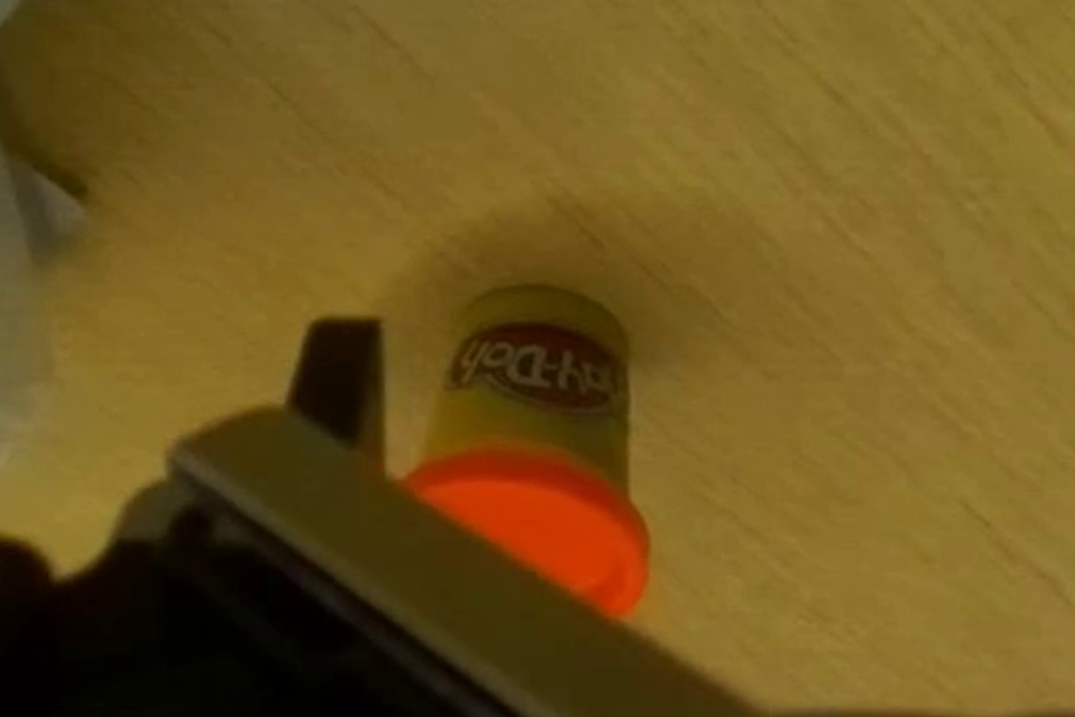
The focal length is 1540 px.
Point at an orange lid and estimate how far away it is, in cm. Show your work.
Pixel: (516, 495)
Edges: (457, 454), (648, 573)
Span in pixels = sqrt((648 - 457)^2 + (573 - 454)^2) = 225 px
Actual span ≈ 4.3 cm
Depth = focal length * actual span / span in pixels = 1540 * 4.3 / 225 = 29.4 cm
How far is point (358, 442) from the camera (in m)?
0.128
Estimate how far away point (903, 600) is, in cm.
37.6
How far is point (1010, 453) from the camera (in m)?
0.334
